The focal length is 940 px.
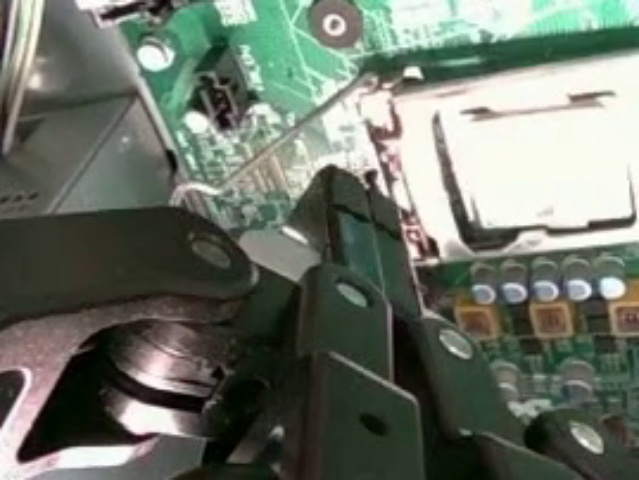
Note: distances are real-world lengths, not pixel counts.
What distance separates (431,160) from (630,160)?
4.0cm

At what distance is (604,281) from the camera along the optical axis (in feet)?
0.699

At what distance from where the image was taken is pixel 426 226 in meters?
0.214

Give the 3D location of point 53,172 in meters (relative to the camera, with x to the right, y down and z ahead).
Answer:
(-0.059, -0.015, 0.208)

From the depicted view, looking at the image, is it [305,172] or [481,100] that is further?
[305,172]

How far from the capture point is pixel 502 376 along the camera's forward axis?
0.790ft

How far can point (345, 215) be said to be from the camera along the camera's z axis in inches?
5.70

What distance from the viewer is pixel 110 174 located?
21.6 centimetres

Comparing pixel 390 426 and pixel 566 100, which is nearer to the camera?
pixel 390 426

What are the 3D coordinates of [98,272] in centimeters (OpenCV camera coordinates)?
(-2.3, 0.3, 9.8)

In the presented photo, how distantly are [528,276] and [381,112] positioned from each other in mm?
54

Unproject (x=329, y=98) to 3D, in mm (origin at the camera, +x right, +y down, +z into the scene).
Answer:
(2, -30, 202)

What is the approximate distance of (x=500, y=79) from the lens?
18.4 centimetres

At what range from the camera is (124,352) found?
0.340 ft

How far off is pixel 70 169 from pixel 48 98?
33 millimetres

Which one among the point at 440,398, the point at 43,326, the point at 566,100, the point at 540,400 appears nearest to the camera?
the point at 43,326

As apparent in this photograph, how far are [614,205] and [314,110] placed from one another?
6.6 cm

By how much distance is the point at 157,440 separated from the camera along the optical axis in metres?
0.106

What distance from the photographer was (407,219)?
0.214 m

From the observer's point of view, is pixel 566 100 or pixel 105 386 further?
pixel 566 100

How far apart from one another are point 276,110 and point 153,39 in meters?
0.031

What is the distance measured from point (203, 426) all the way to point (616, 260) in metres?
0.130

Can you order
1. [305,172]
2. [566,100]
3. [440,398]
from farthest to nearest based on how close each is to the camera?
[305,172] > [566,100] > [440,398]
